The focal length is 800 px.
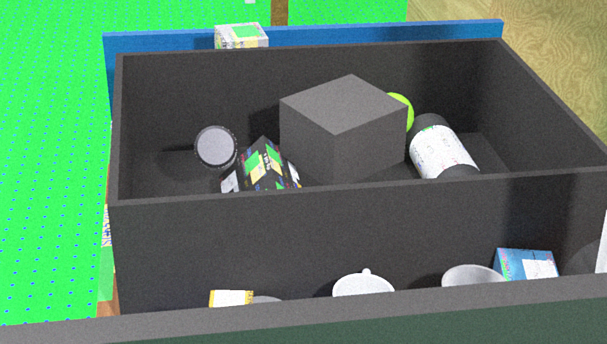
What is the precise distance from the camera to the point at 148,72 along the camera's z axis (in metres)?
1.186

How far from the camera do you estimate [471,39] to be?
1.257 meters

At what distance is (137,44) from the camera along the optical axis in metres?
1.411

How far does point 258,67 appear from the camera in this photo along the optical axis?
1213mm

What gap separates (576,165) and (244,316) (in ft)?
2.410

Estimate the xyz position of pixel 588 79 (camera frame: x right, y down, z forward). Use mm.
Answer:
(792, -257, 2212)

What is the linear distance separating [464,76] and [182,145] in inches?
18.34

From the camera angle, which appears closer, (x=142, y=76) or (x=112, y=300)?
(x=112, y=300)

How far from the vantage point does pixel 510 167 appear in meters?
1.240

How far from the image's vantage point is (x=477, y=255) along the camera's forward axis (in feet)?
3.177

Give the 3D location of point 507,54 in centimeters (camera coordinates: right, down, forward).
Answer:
(31.3, -18.1, 122.5)

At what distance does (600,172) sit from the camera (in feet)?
3.059

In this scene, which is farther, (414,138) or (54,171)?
(54,171)

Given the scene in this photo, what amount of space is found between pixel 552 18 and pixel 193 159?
1.245 metres

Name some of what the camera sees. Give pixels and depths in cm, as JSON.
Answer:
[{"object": "box", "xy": [343, 130], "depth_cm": 98.8}, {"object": "can", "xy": [215, 147], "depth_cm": 99.1}]

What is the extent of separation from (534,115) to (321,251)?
42.2 cm

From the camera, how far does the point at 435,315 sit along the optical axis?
427mm

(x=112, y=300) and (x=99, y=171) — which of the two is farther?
(x=99, y=171)
